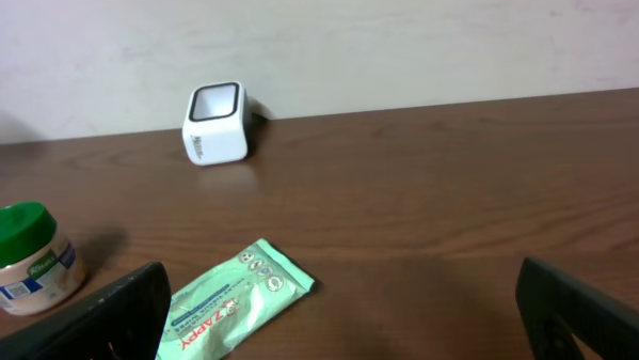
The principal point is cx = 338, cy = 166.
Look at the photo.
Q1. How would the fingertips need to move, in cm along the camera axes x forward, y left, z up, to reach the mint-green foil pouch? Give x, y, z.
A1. (17.8, 7.7, -6.6)

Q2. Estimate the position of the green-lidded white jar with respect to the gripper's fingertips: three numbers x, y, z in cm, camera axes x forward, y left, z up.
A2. (19.8, 25.4, -4.8)

